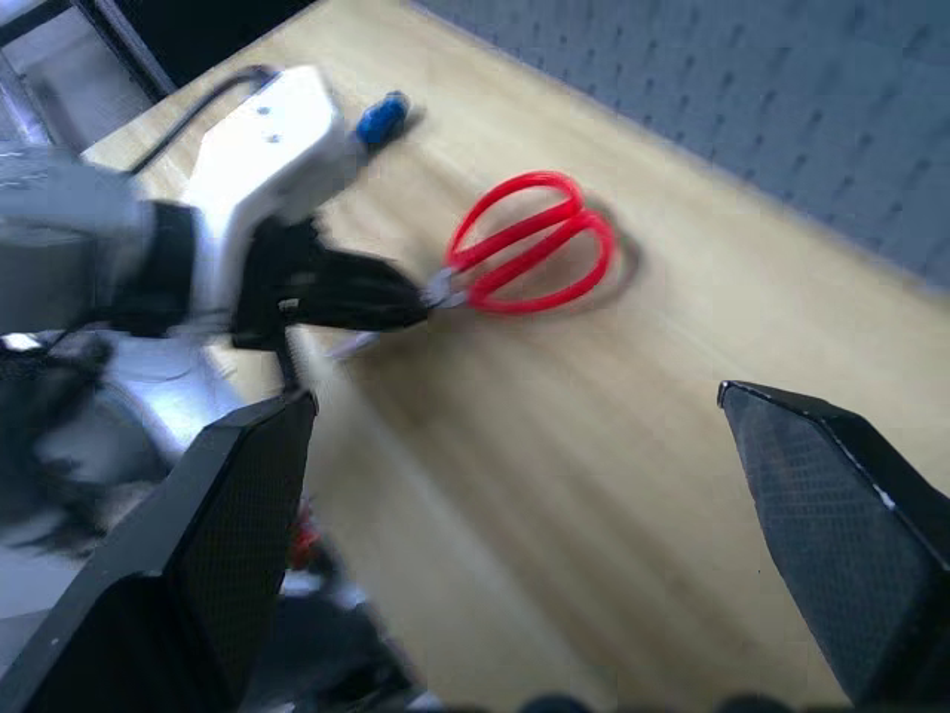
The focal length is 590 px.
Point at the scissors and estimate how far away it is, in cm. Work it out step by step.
Pixel: (572, 219)
Edge pixels: (461, 305), (584, 204)
Size in pixels = √((584 - 461)² + (305 - 204)²) = 159 px
True size ≈ 8.8 cm
Depth = focal length × true size / size in pixels = 590 × 8.8 / 159 = 32.7 cm
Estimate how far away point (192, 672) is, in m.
0.066
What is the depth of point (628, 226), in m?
0.323
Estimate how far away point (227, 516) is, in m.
0.070
